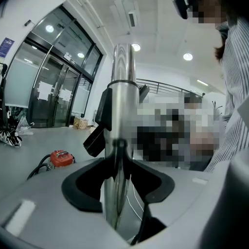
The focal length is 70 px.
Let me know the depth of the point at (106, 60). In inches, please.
Approximately 144.8 inches
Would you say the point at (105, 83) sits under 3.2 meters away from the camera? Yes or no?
No
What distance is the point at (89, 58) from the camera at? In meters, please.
Approximately 2.845 meters
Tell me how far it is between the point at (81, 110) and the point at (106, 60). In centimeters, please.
Approximately 355.5 centimeters
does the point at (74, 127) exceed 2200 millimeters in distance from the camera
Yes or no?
Yes
